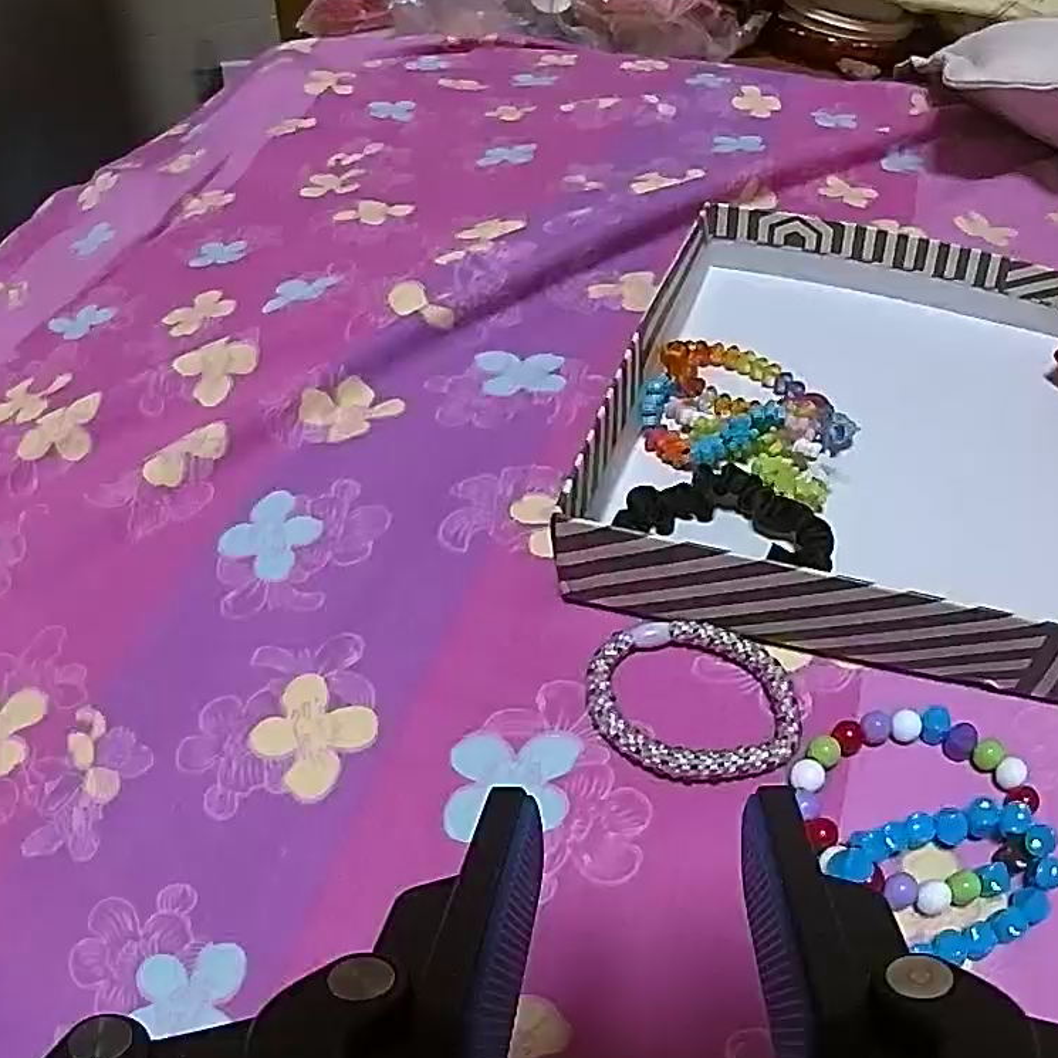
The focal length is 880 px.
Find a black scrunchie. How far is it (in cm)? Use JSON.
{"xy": [719, 490], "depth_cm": 29.6}
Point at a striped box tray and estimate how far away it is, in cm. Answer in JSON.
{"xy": [609, 567], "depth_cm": 26.0}
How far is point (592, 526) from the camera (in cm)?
24.9
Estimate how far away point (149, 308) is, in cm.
41.1
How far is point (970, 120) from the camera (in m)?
0.594
